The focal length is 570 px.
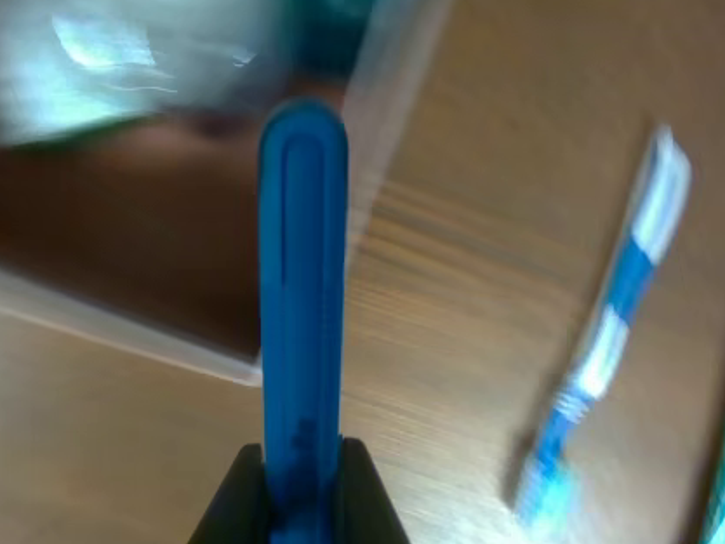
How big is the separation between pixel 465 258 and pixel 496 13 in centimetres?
11.3

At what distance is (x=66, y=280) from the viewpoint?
0.857 feet

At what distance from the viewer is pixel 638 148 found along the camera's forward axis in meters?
0.28

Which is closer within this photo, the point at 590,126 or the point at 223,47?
the point at 223,47

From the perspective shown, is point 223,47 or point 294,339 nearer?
point 294,339

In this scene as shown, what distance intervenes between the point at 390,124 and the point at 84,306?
17.3 cm

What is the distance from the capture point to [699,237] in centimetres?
28.7

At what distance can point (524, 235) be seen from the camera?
27.9 centimetres

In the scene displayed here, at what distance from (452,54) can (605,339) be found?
153mm

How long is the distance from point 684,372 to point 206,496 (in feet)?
0.80

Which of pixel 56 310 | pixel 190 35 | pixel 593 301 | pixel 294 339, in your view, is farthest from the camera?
pixel 593 301

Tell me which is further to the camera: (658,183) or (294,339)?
(658,183)

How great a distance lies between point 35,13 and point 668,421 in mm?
350

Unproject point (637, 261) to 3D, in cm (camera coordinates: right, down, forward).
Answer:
(12.8, -0.5, 28.5)

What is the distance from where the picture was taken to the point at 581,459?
29.4 cm

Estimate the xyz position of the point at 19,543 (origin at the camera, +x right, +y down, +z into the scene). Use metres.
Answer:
(-0.180, 0.144, 0.275)

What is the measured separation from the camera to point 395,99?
0.874ft

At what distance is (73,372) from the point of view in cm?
26.7

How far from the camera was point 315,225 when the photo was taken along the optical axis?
6.9 centimetres

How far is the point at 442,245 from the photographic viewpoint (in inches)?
10.87

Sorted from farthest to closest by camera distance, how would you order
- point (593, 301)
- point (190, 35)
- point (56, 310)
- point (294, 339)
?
point (593, 301) > point (56, 310) > point (190, 35) > point (294, 339)

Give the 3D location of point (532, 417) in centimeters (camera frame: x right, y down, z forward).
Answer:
(8.2, 7.1, 29.0)

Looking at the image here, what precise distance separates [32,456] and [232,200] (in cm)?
16.9
